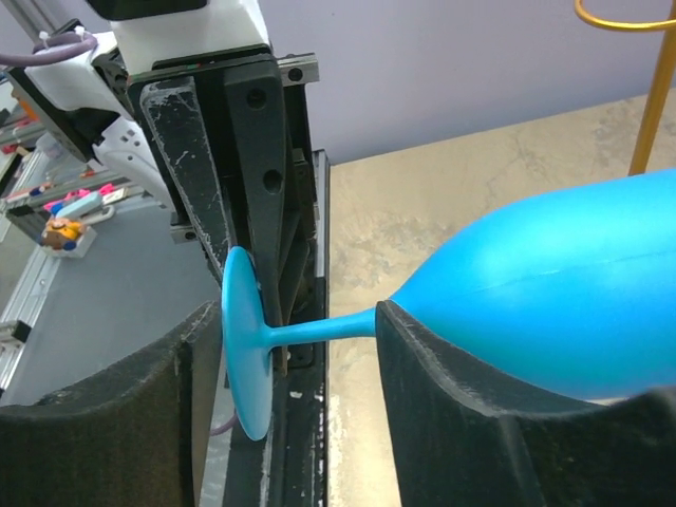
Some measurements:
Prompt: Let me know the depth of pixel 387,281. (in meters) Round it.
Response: 0.60 m

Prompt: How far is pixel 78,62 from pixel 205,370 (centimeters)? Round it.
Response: 36 cm

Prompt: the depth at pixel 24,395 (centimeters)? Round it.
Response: 63 cm

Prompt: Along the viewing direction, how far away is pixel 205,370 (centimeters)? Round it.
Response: 12 cm

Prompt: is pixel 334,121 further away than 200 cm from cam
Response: No

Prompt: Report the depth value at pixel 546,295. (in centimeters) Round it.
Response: 15 cm

